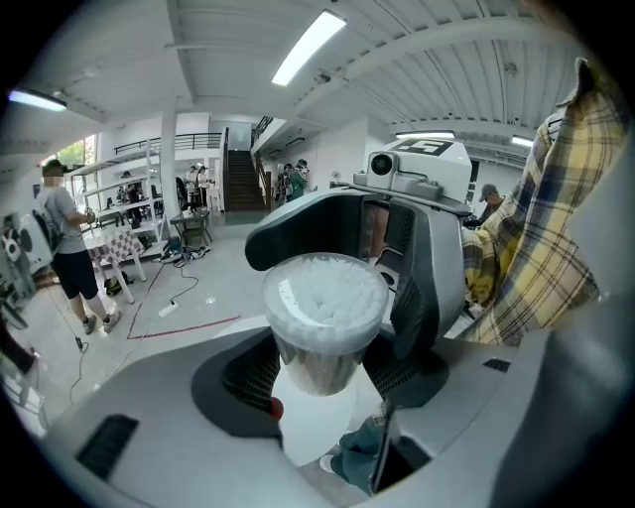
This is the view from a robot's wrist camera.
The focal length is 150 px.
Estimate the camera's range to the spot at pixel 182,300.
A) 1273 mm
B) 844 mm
A
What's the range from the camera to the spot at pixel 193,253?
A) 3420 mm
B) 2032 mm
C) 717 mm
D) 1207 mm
B
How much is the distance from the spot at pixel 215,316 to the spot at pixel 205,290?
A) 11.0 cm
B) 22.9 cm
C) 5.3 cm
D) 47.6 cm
D
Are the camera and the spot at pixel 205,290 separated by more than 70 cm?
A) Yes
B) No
A
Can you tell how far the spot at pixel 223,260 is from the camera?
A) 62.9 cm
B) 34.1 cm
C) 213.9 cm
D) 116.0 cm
C
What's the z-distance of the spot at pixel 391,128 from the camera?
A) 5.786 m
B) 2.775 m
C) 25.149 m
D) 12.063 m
B
